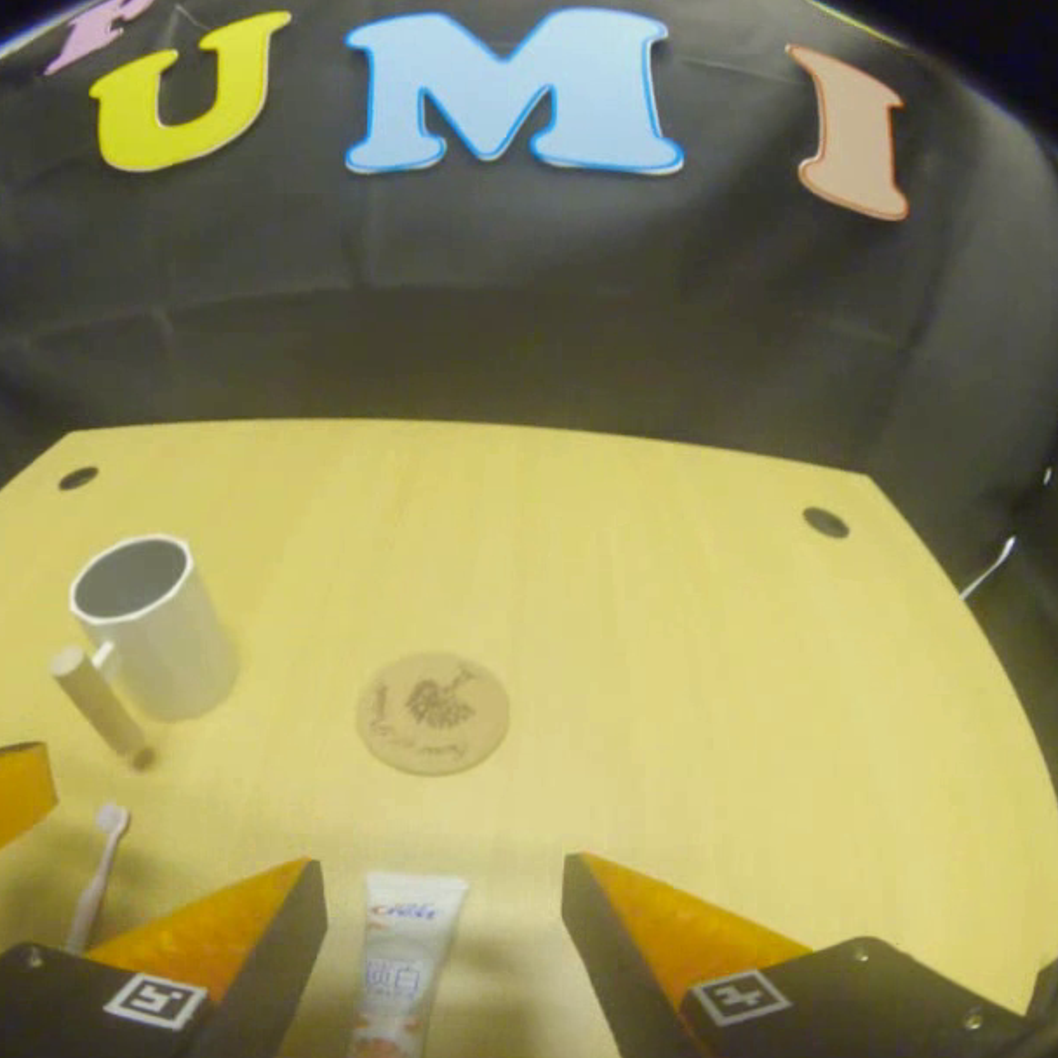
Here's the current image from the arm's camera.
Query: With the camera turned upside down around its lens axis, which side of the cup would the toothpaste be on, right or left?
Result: left
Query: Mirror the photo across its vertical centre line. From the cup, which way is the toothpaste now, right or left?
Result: left
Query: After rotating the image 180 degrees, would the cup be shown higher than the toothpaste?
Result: no
